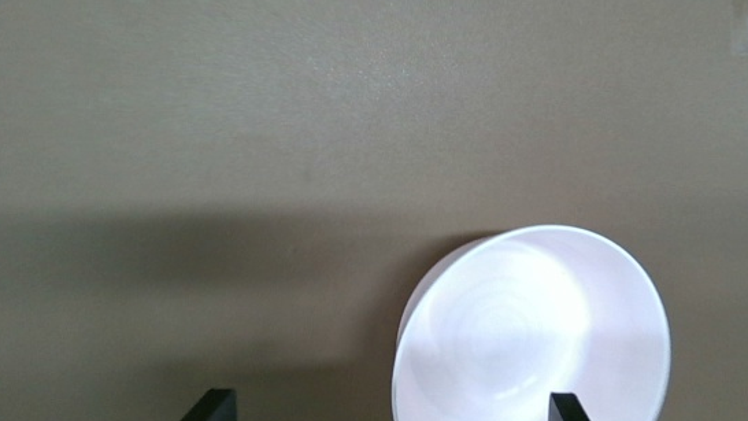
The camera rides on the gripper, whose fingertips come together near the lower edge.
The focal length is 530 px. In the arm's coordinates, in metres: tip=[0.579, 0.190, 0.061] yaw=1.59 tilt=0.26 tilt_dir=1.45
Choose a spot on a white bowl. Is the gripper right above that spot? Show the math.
White bowl: at (530, 313)
Going straight down, the gripper lands at: (364, 329)
Gap right in the image ≈ 0.076 m
Gap up in the image ≈ 0.001 m
Image right, in the arm's axes = (cos(yaw), sin(yaw)) = (cos(1.59), sin(1.59)) = (-0.019, 1.000)
Image up, in the arm's axes = (-sin(yaw), cos(yaw)) = (-1.000, -0.019)
Move = gap right × image right + gap up × image up = 0.076 × (-0.019, 1.000) + 0.001 × (-1.000, -0.019) = (-0.002, 0.076) m
Target = tip + move = (0.579, 0.190) + (-0.002, 0.076) = (0.577, 0.266) m
Distance to move = √((-0.002)² + 0.076²) = 0.076 m
Lined up (within 0.02 m)? 0.076 ≥ 0.02, so no
